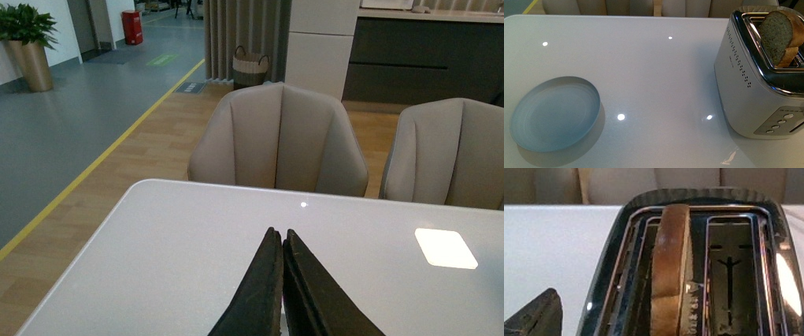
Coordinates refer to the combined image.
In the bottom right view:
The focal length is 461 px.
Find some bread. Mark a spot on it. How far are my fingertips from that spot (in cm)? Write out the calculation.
Where the fingertips would meet: pixel (747, 308), depth ≈ 10.0 cm
Bread: pixel (673, 268), depth ≈ 30.2 cm
Forward = object depth − fingertip depth = 30.2 − 10.0 = 20.2 cm
Right of the fingertips ≈ -3.3 cm
Down from the fingertips ≈ 1.9 cm
Distance = √(forward² + right² + down²) = √(20.2² + (-3.3)² + 1.9²) = 20.6 cm
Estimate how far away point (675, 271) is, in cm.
30.1
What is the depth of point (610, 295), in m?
0.332
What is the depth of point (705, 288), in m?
0.328
